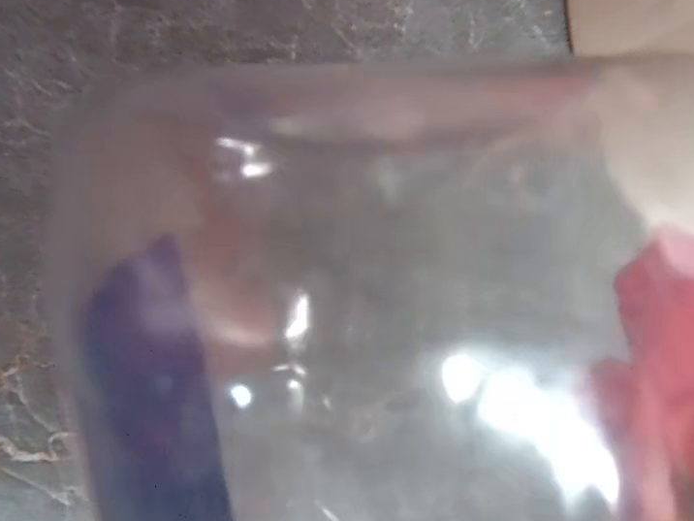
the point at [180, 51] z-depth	0.176 m
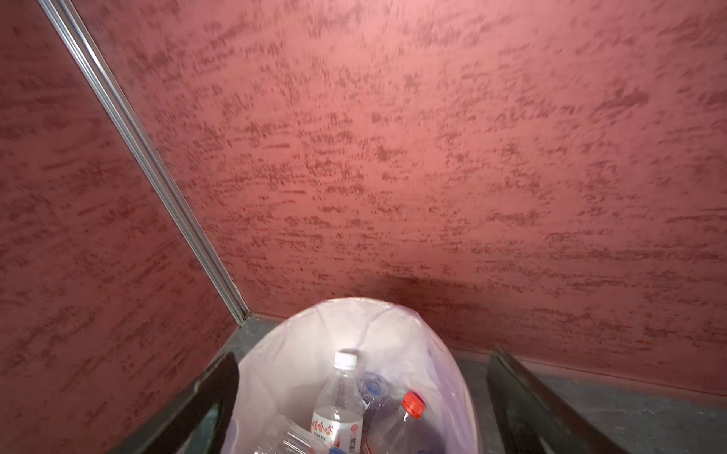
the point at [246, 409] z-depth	0.305 m
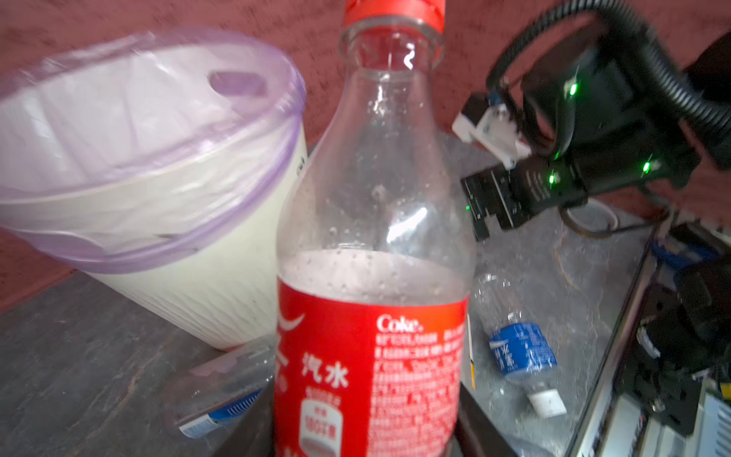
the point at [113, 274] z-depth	0.198 m
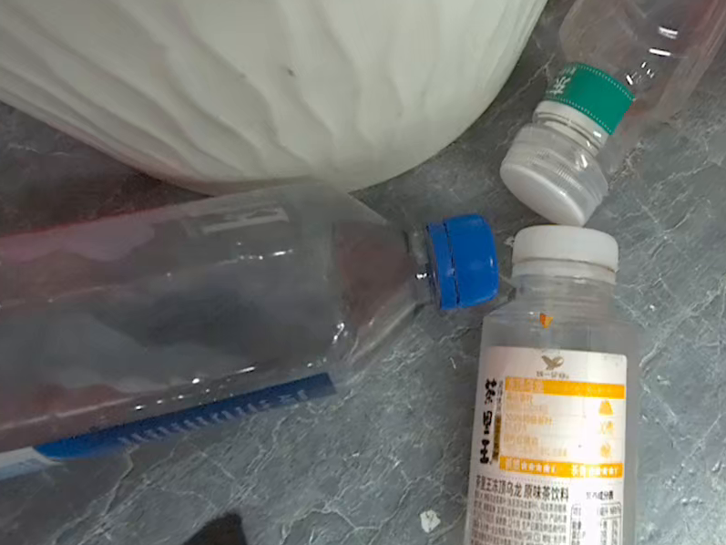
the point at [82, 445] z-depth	0.204 m
